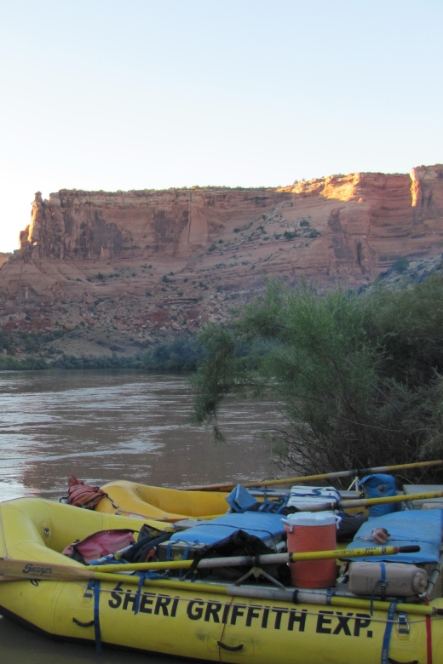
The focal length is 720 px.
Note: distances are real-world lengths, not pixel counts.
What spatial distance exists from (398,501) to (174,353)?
48982mm

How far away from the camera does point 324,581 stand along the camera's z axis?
4.75m

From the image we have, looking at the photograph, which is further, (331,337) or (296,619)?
(331,337)

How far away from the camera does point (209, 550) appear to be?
490 cm

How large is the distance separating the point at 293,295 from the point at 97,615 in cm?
680

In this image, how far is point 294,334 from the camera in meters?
9.81

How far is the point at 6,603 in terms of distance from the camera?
546cm

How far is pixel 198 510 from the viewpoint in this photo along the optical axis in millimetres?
8000

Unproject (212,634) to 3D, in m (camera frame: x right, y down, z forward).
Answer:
(-0.06, 1.96, 4.66)

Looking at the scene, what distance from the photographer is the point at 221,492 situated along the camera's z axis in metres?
8.34

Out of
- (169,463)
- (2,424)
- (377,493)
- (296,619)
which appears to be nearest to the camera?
(296,619)

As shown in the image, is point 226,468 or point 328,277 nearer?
point 226,468

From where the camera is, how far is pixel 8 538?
5.68 metres

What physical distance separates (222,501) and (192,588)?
3329 millimetres

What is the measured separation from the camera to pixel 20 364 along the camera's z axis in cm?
6078

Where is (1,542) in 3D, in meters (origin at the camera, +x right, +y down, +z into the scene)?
(-1.73, 1.66, 5.68)

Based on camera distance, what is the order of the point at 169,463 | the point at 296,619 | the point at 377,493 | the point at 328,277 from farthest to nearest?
the point at 328,277
the point at 169,463
the point at 377,493
the point at 296,619

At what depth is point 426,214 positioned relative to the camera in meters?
78.9

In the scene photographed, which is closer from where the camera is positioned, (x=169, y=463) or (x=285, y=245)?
(x=169, y=463)

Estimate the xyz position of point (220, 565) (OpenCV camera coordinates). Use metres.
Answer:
(-0.01, 1.55, 4.78)

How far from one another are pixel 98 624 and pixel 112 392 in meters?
28.0

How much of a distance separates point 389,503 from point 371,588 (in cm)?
208

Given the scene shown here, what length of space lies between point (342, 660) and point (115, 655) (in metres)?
1.67
